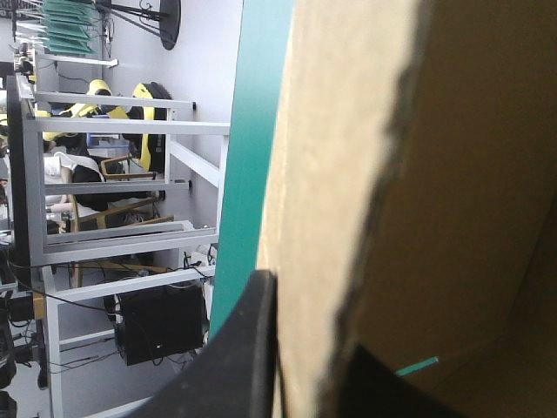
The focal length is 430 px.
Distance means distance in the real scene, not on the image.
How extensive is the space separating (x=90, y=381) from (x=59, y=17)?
2782 mm

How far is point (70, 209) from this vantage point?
3219 mm

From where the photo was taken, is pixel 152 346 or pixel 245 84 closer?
pixel 245 84

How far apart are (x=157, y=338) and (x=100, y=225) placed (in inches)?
40.79

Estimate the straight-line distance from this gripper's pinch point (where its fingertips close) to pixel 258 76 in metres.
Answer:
0.396

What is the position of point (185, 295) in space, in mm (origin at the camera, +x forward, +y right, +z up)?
(2847, -590, -715)

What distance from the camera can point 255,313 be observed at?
0.299 ft

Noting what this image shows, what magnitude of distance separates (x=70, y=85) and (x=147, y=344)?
2967mm

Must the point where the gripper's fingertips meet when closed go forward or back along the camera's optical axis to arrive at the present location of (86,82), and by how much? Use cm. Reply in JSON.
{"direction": "forward", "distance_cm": 444.5}

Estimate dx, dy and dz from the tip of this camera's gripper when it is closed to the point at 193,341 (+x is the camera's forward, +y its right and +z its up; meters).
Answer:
(2.833, -0.558, -1.023)

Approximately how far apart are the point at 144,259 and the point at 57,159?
1.031 meters

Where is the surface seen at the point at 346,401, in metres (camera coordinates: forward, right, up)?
(0.061, 0.010, -0.030)

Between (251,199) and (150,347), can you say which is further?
(150,347)

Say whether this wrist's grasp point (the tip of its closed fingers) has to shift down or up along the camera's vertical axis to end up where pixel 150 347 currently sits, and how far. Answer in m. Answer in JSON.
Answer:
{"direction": "down", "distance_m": 1.010}

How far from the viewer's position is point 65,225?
3180mm

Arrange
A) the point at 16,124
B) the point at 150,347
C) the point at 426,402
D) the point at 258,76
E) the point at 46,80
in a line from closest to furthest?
the point at 426,402, the point at 258,76, the point at 16,124, the point at 150,347, the point at 46,80

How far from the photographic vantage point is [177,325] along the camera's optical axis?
286.8cm

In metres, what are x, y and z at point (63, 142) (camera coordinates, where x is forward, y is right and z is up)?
(3.616, -1.766, 0.376)

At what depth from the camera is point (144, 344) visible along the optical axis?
9.195ft

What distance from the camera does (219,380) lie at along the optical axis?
0.223ft

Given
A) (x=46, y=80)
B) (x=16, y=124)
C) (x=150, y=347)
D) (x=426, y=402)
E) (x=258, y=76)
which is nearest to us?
(x=426, y=402)

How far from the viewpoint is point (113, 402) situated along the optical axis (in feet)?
10.135

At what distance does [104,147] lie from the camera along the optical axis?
3725mm

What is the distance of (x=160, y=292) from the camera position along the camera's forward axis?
2779 millimetres

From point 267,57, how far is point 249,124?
0.084 meters

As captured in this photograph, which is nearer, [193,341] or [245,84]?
[245,84]
